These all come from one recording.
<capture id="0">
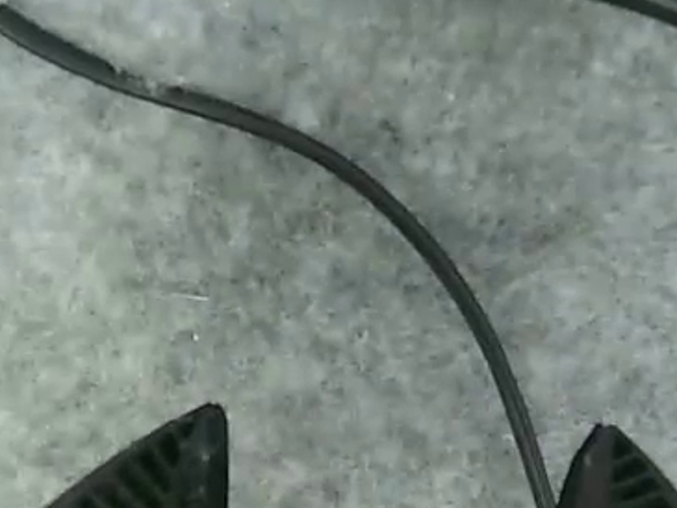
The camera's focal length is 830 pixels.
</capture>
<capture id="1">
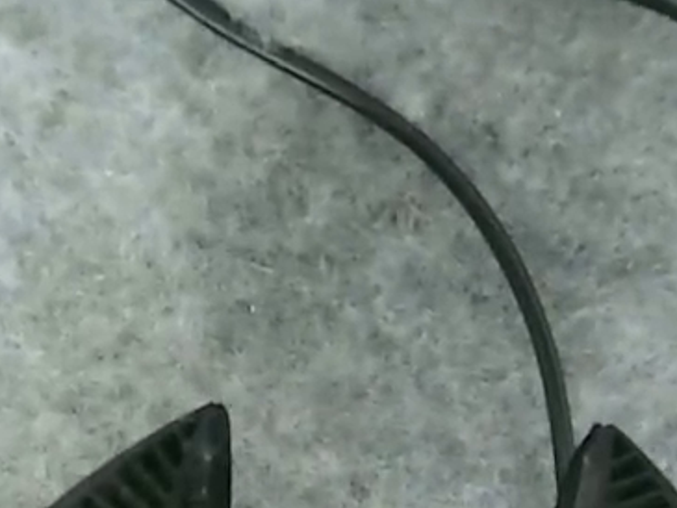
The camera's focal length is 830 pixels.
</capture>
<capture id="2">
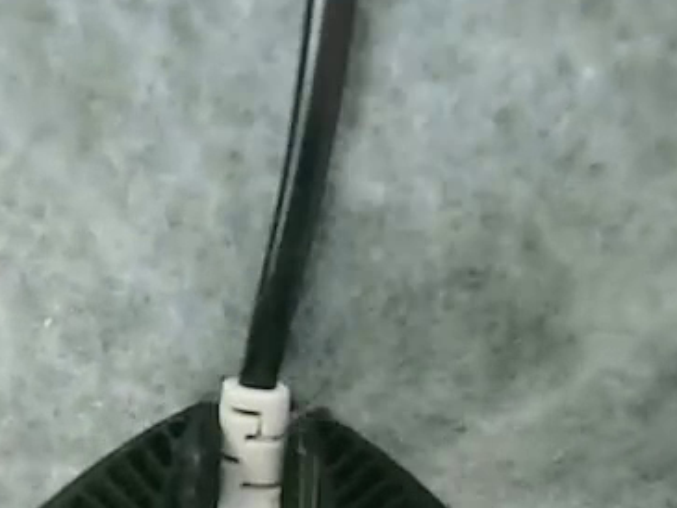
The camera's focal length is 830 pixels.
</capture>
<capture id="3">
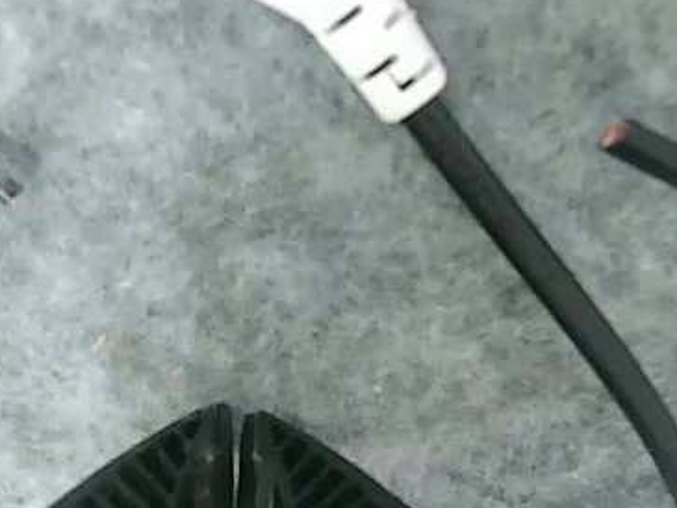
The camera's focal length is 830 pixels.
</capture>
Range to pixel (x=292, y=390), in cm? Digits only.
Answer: 11.9
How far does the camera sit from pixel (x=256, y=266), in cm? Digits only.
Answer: 11.3
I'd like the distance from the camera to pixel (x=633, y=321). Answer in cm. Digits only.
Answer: 11.7
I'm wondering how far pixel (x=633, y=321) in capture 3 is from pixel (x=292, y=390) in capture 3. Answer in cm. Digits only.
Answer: 4.8
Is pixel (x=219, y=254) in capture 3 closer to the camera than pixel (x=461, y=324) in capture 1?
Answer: Yes.
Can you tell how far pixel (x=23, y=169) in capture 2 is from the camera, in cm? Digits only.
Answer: 10.3
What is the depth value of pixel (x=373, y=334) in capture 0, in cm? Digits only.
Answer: 14.3
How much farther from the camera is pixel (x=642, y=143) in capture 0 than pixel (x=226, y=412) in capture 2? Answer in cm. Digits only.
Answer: 2.9
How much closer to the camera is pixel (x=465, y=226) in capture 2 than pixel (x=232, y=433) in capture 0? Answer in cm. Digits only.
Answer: 3.7
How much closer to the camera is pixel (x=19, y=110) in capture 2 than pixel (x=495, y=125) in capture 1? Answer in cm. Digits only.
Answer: 3.6
